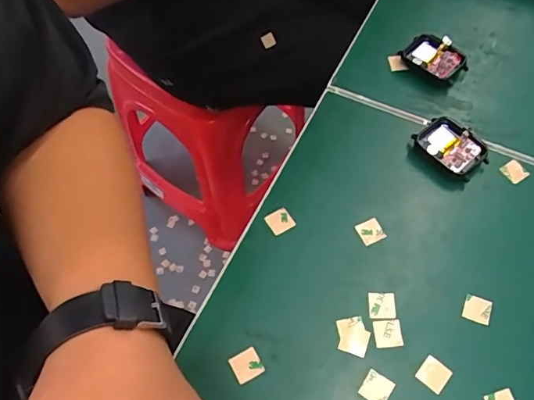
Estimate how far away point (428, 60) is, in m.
0.34
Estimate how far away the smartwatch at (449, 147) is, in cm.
31.7
